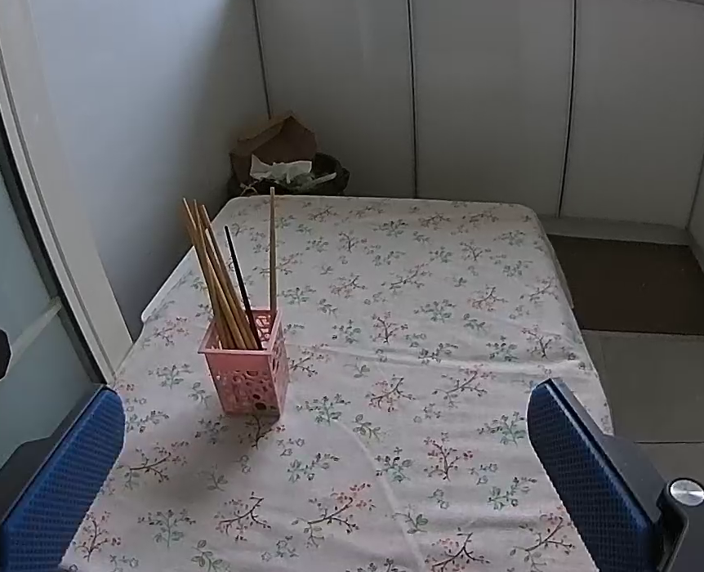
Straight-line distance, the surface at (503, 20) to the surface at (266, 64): 62.5 centimeters.
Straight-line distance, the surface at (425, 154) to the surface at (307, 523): 104.7 centimeters.
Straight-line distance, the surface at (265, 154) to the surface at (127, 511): 91.4 centimeters.
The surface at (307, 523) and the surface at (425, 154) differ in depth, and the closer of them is the surface at (307, 523).
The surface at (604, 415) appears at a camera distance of 50.3 centimeters.
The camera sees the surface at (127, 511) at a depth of 43.7 centimeters.
